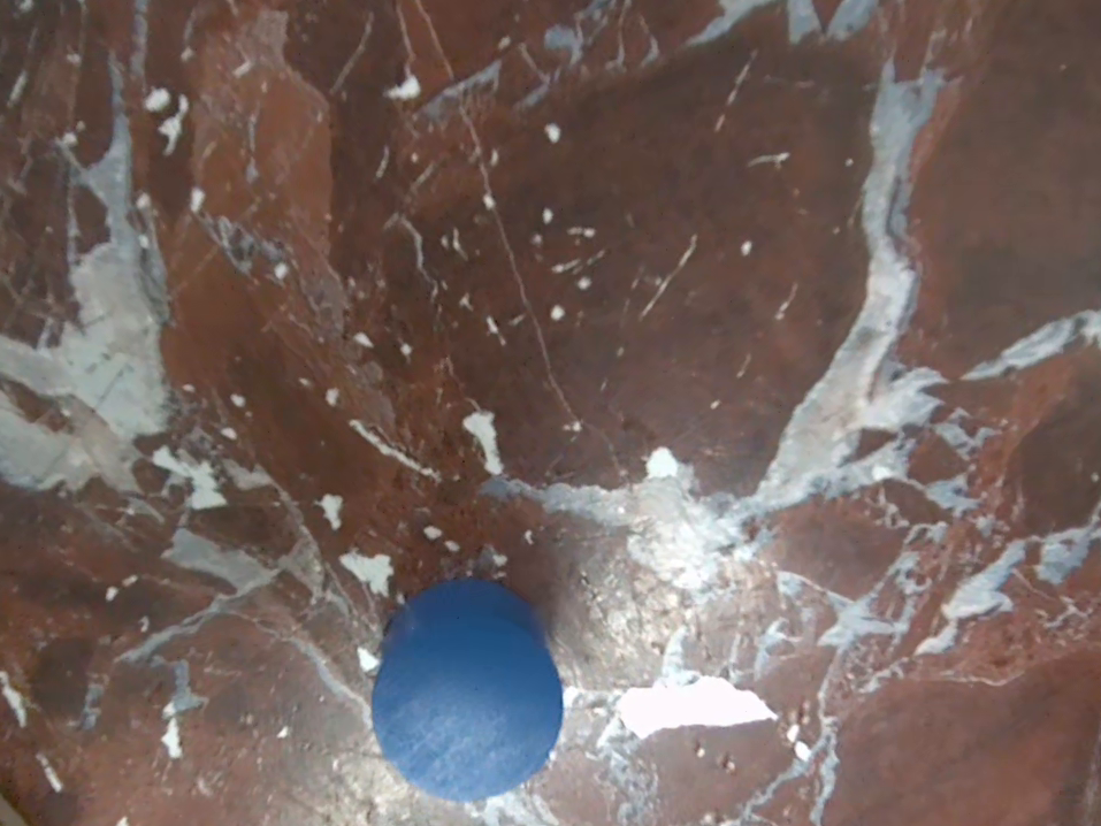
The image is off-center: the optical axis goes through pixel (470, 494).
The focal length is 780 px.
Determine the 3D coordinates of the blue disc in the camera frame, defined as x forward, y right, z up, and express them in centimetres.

(11.9, -0.1, -2.7)

